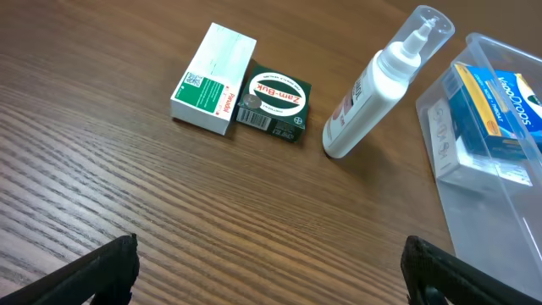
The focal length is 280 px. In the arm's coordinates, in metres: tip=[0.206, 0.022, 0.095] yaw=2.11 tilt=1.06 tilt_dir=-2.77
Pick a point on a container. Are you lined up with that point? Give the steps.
Container: pixel (488, 183)
Where the gripper would land if lowered straight down: (220, 289)
Error right in the picture ≈ 0.219 m
Error up in the picture ≈ 0.088 m
Picture right, in the arm's axes = (cos(yaw), sin(yaw)) = (cos(2.11), sin(2.11)) = (-0.513, 0.858)
Picture up, in the arm's axes = (-sin(yaw), cos(yaw)) = (-0.858, -0.513)
Move = error right × picture right + error up × picture up = 0.219 × (-0.513, 0.858) + 0.088 × (-0.858, -0.513) = (-0.188, 0.143) m
Goal = tip + move = (0.206, 0.022) + (-0.188, 0.143) = (0.018, 0.165) m
Distance to move = √((-0.188)² + 0.143²) = 0.236 m
Lined up (within 0.02 m)? 0.236 ≥ 0.02, so no
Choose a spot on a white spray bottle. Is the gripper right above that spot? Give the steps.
White spray bottle: pixel (381, 85)
Where the gripper would land if lowered straight down: (220, 289)
Error right in the picture ≈ 0.089 m
Error up in the picture ≈ 0.127 m
Picture right, in the arm's axes = (cos(yaw), sin(yaw)) = (cos(2.11), sin(2.11)) = (-0.513, 0.858)
Picture up, in the arm's axes = (-sin(yaw), cos(yaw)) = (-0.858, -0.513)
Move = error right × picture right + error up × picture up = 0.089 × (-0.513, 0.858) + 0.127 × (-0.858, -0.513) = (-0.155, 0.011) m
Goal = tip + move = (0.206, 0.022) + (-0.155, 0.011) = (0.051, 0.033) m
Distance to move = √((-0.155)² + 0.011²) = 0.155 m
Lined up (within 0.02 m)? 0.155 ≥ 0.02, so no
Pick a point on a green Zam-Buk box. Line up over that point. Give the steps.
Green Zam-Buk box: pixel (273, 102)
Where the gripper would land if lowered straight down: (220, 289)
Error right in the picture ≈ 0.028 m
Error up in the picture ≈ 0.157 m
Picture right, in the arm's axes = (cos(yaw), sin(yaw)) = (cos(2.11), sin(2.11)) = (-0.513, 0.858)
Picture up, in the arm's axes = (-sin(yaw), cos(yaw)) = (-0.858, -0.513)
Move = error right × picture right + error up × picture up = 0.028 × (-0.513, 0.858) + 0.157 × (-0.858, -0.513) = (-0.149, -0.057) m
Goal = tip + move = (0.206, 0.022) + (-0.149, -0.057) = (0.057, -0.035) m
Distance to move = √((-0.149)² + (-0.057)²) = 0.160 m
Already lined up (within 0.02 m)? 0.160 ≥ 0.02, so no
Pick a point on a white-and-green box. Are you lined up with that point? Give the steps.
White-and-green box: pixel (206, 93)
Where the gripper would land if lowered straight down: (220, 289)
Error right in the picture ≈ -0.033 m
Error up in the picture ≈ 0.148 m
Picture right, in the arm's axes = (cos(yaw), sin(yaw)) = (cos(2.11), sin(2.11)) = (-0.513, 0.858)
Picture up, in the arm's axes = (-sin(yaw), cos(yaw)) = (-0.858, -0.513)
Move = error right × picture right + error up × picture up = -0.033 × (-0.513, 0.858) + 0.148 × (-0.858, -0.513) = (-0.110, -0.104) m
Goal = tip + move = (0.206, 0.022) + (-0.110, -0.104) = (0.096, -0.082) m
Distance to move = √((-0.110)² + (-0.104)²) = 0.151 m
Lined up (within 0.02 m)? 0.151 ≥ 0.02, so no
